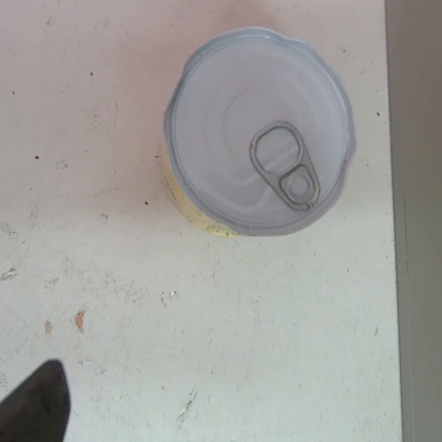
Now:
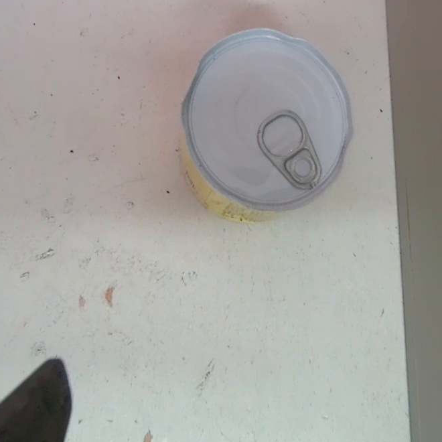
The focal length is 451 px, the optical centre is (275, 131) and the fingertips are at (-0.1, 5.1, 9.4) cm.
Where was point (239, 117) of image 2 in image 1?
[229, 127]
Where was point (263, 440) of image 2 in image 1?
out of view
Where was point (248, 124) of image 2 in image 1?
[239, 135]
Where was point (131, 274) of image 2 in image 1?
[105, 295]
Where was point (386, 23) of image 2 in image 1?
[385, 19]
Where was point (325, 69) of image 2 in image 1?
[324, 74]
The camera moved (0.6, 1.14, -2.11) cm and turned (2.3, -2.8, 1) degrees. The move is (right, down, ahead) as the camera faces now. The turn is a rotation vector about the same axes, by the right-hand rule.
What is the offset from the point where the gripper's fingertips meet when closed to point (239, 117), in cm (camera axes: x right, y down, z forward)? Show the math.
Same point in image 1: (229, 127)
Lens distortion: small
Corrected for the turn = (229, 127) rotated by (-2.3, 2.8, -1) degrees = (251, 146)
Shift in y = 146 - 117 = 29 px
Pixels from centre = 146 - 131 = 15 px
Depth = (focal length × move down - pixels from centre × move ahead) / shift = (451 × 1.14 - 15 × (-2.11)) / 29 = (514.14 - (-31.65)) / 29 = 545.79 / 29 = 18.8 cm
Right of the camera = (x - centre x) × depth / focal length = (239 - 275) × 18.8 / 451 = -1.5 cm
Down from the camera = (y - centre y) × depth / focal length = (117 - 131) × 18.8 / 451 = -0.6 cm
From the fingertips = (right, down, depth) - fingertips = (-1.5, -0.6, 18.8) - (-0.1, 5.1, 9.4) = (-1.4, -5.7, 9.4) cm
Between the fingers? no
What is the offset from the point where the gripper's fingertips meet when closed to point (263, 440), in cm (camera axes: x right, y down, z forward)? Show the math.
Same point in image 1: out of view, so can't triangulate
Estimated depth ≈ 21.5 cm
Right of the camera ≈ -0.6 cm
Down from the camera ≈ 13.8 cm
From the fingertips = (right, down, depth) - fingertips = (-0.6, 13.8, 21.5) - (-0.1, 5.1, 9.4) = (-0.5, 8.7, 12.1) cm
Between the fingers? no
